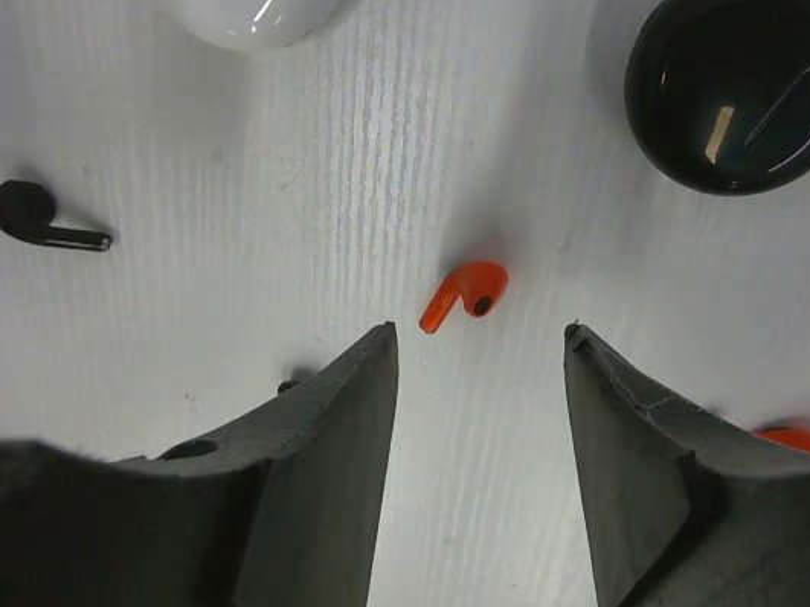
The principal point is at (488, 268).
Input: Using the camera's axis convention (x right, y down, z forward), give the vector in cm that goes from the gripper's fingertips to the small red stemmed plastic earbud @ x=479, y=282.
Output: 0.0, -1.3, 1.4
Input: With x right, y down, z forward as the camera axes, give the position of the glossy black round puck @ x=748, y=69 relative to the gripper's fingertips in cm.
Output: 5.5, -5.7, -2.9
